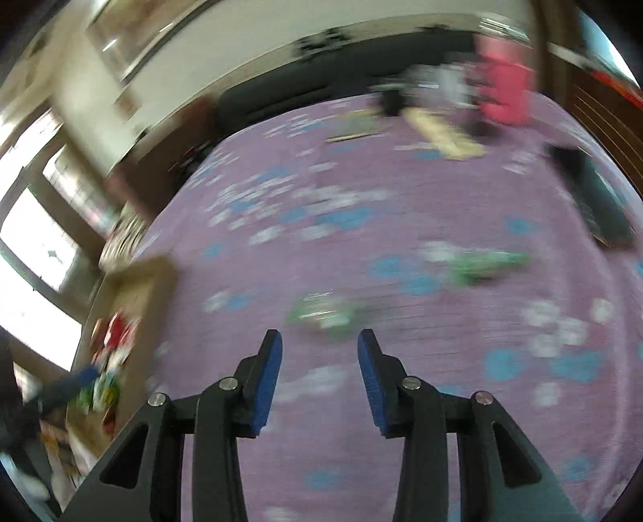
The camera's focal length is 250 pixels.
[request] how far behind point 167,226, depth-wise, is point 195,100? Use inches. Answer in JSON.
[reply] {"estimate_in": 34.6}
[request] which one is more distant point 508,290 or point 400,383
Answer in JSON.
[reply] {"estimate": "point 508,290"}
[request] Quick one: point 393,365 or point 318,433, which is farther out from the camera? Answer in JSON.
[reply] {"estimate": "point 318,433"}
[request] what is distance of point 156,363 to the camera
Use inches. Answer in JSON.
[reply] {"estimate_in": 9.0}
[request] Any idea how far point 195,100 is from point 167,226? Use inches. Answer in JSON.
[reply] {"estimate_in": 61.3}
